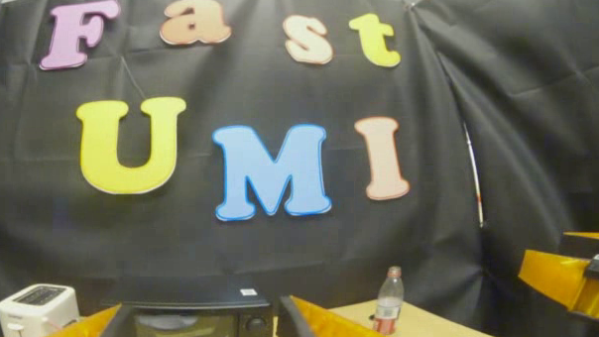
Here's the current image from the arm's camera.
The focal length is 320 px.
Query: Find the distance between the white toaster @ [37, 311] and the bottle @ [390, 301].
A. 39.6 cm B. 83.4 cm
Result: B
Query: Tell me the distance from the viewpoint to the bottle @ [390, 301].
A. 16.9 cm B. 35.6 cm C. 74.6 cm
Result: C
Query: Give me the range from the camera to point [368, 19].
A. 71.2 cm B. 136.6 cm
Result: B
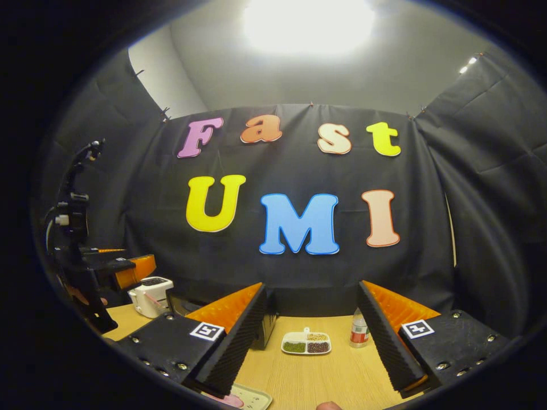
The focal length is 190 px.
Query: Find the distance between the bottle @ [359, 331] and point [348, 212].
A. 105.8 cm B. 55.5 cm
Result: B
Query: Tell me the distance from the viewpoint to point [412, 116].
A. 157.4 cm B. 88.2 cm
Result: B
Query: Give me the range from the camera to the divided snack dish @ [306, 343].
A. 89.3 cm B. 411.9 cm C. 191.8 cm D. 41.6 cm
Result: D
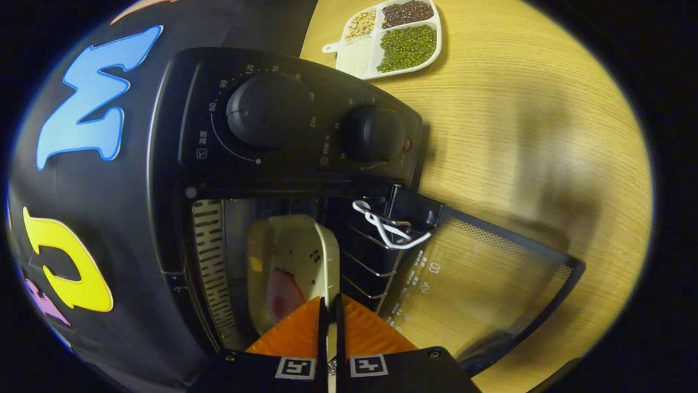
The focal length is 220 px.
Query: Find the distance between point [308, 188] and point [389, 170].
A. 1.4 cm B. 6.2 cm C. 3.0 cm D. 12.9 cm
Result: B
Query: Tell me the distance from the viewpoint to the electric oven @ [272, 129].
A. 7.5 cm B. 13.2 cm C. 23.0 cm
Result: A
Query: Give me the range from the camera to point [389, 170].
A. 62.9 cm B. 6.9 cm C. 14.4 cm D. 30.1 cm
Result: C
